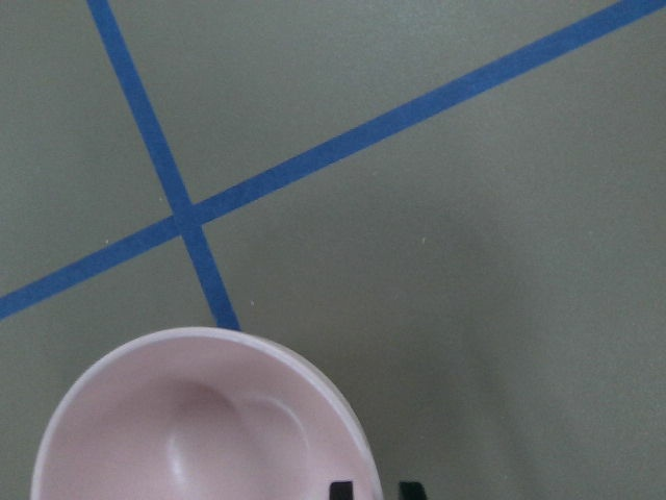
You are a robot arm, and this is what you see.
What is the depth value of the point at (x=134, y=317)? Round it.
Roughly 22 centimeters.
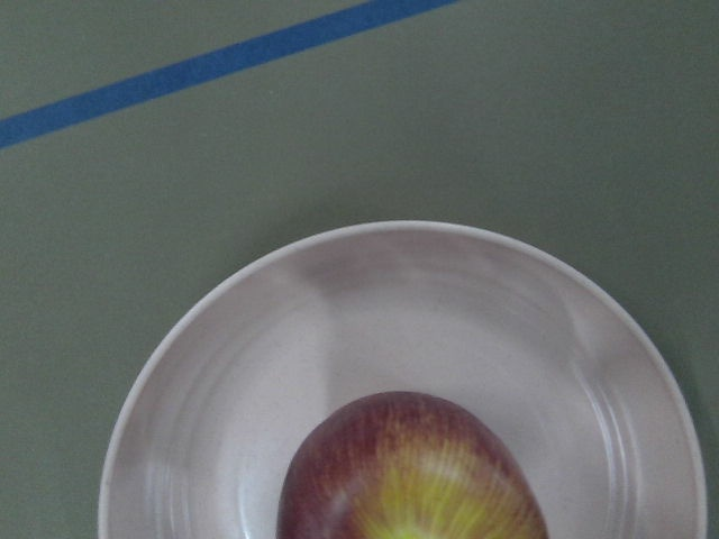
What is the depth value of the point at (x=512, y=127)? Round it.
Roughly 19 centimeters.
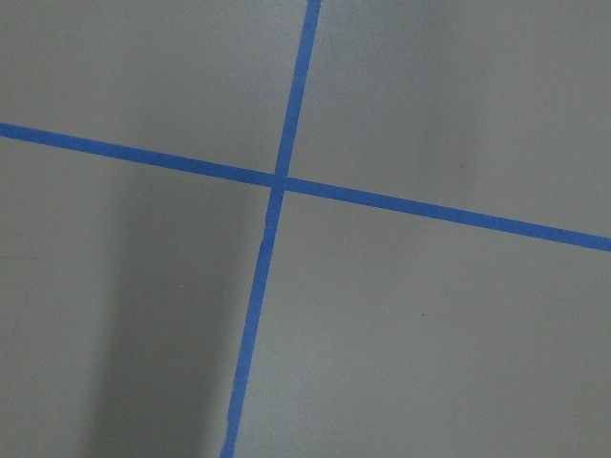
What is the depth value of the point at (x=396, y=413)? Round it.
Roughly 34 centimeters.
